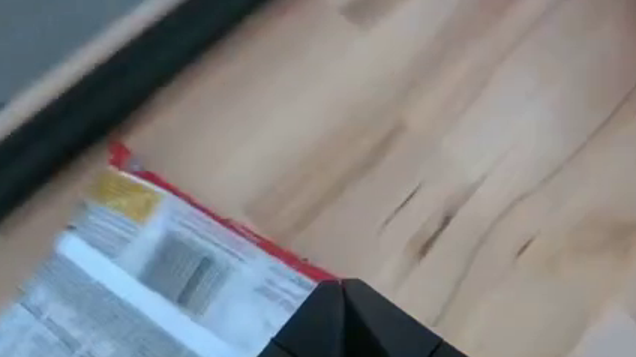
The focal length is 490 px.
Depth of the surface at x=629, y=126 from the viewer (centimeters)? 26.6 cm
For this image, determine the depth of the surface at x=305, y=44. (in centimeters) 26.4 cm
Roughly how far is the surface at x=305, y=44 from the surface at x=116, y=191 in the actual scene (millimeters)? 129 mm
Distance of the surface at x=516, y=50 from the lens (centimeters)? 27.7 cm
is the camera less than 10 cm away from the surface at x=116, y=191 no
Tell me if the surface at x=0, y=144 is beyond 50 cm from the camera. no
